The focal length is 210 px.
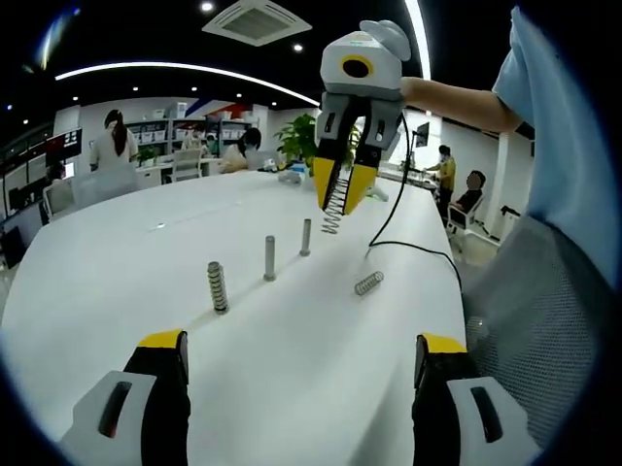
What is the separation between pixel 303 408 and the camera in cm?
11.3

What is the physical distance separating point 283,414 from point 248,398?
0.029m

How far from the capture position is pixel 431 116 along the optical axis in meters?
3.950

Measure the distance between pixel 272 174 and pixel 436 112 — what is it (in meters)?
1.132

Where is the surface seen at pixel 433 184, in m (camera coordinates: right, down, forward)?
(2.054, -0.904, 2.733)

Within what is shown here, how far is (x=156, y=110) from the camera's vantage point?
3.484 meters

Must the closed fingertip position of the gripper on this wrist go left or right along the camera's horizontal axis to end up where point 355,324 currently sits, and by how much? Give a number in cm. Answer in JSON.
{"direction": "right", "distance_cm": 4.8}

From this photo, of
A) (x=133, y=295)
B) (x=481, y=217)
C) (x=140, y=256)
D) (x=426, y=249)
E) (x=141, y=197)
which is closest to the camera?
(x=133, y=295)

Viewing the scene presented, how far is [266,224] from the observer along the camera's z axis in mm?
437

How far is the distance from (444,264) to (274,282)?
1.058ft

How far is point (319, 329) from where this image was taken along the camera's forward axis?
19.1 centimetres

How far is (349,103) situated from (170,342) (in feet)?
0.782

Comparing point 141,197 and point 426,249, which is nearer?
point 426,249

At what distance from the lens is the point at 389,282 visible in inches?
10.84

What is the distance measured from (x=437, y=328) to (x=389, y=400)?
11.6cm

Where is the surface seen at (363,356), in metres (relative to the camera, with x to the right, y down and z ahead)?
(0.053, 0.106, 0.161)

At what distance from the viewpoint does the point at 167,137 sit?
402.7cm

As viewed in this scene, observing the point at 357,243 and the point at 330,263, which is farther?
the point at 357,243

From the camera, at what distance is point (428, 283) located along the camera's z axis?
0.273m

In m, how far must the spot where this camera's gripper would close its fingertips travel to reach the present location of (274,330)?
0.082

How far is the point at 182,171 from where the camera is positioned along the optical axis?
2512 mm

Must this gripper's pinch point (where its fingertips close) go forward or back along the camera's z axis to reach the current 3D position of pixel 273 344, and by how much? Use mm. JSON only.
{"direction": "forward", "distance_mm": 54}

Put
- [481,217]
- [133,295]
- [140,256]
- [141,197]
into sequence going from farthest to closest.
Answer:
[481,217], [141,197], [140,256], [133,295]

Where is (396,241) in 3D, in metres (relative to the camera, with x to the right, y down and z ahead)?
(0.194, 0.000, 0.411)

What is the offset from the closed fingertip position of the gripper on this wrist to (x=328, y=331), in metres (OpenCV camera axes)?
(0.019, 0.031, 0.074)

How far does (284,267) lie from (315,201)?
41.5cm
